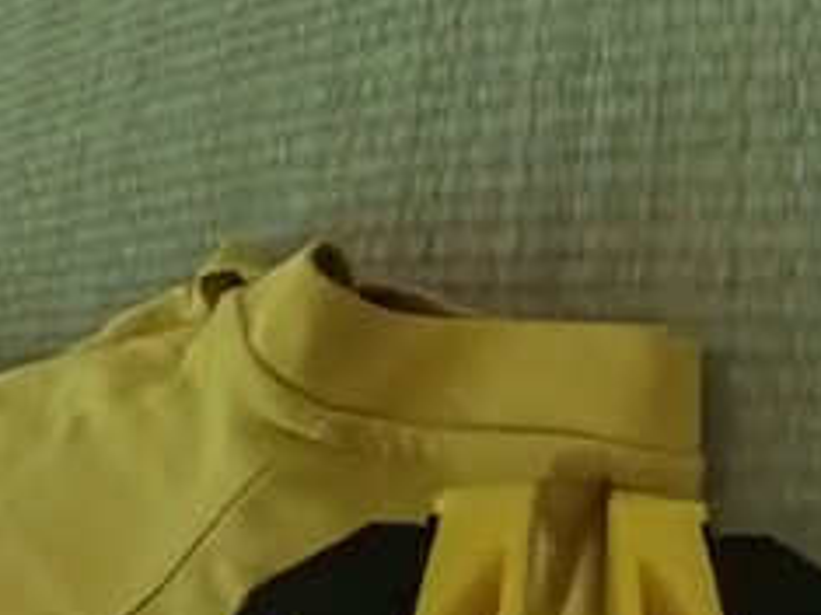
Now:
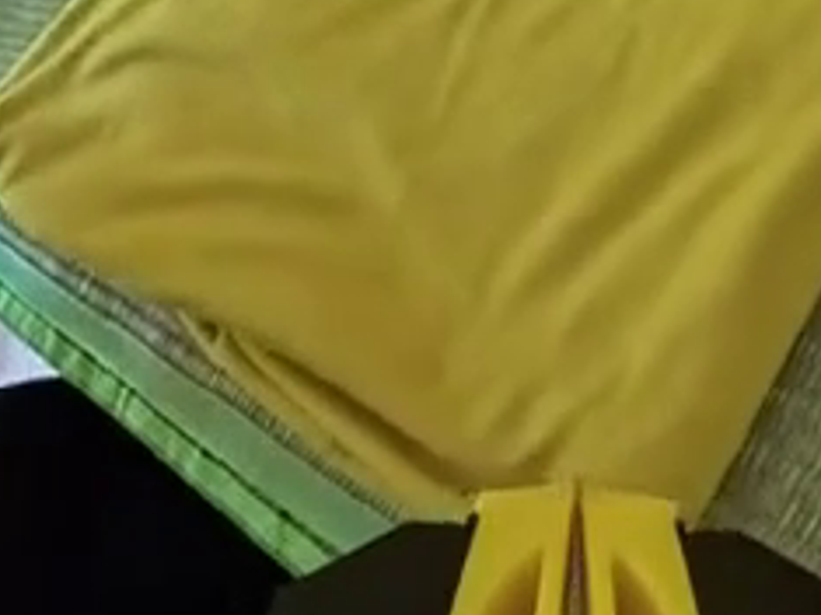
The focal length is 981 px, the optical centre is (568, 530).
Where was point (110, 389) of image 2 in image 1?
out of view
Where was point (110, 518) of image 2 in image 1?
out of view
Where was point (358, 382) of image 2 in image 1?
out of view
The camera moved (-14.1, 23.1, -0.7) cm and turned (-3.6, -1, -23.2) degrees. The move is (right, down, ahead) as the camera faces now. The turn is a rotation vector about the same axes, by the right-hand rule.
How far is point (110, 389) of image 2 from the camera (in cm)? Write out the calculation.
Match in image 1: out of view, so can't triangulate
Depth ≈ 34.6 cm
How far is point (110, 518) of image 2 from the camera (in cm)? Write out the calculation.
Match in image 1: out of view, so can't triangulate
Depth ≈ 35.1 cm
